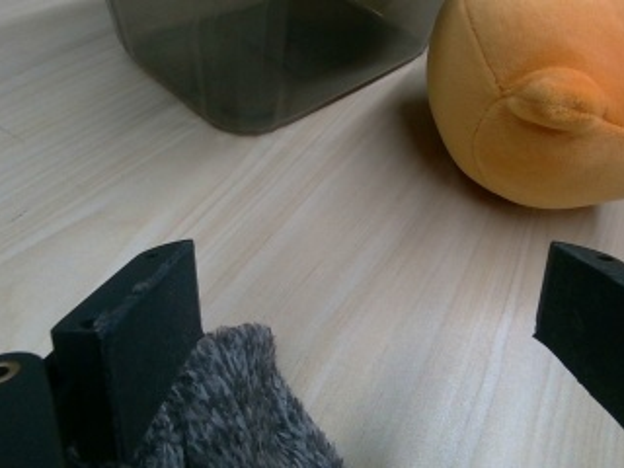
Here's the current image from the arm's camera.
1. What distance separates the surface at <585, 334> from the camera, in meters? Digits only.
0.082
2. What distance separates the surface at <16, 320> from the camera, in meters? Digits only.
0.156
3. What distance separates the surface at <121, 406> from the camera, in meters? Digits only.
0.067
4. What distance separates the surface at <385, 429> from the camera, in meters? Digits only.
0.144
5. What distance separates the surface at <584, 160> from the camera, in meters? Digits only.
0.160
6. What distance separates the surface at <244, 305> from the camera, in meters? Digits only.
0.169
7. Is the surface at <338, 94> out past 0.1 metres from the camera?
Yes
